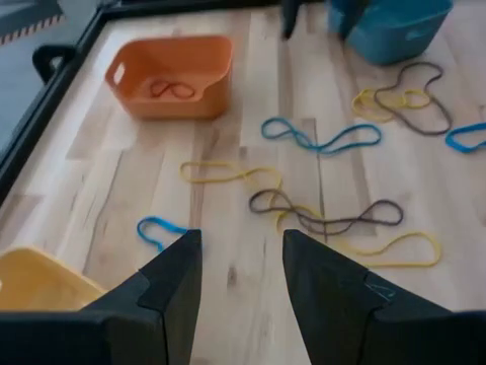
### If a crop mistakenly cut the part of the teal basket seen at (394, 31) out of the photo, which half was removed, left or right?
right

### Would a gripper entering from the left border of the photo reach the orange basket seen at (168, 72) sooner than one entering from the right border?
yes

